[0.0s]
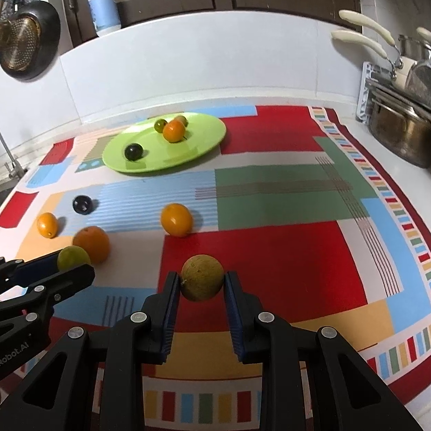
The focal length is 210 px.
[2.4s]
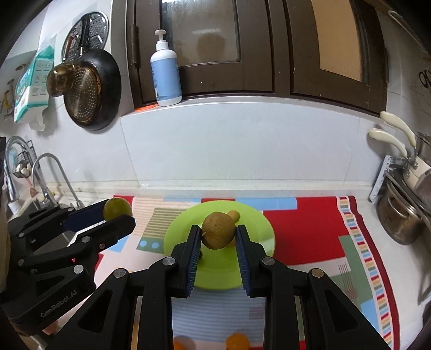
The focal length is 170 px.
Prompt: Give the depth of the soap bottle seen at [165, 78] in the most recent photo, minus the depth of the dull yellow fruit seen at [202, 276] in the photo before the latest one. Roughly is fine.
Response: 0.18m

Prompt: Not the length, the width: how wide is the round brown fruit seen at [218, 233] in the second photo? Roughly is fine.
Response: 0.02m

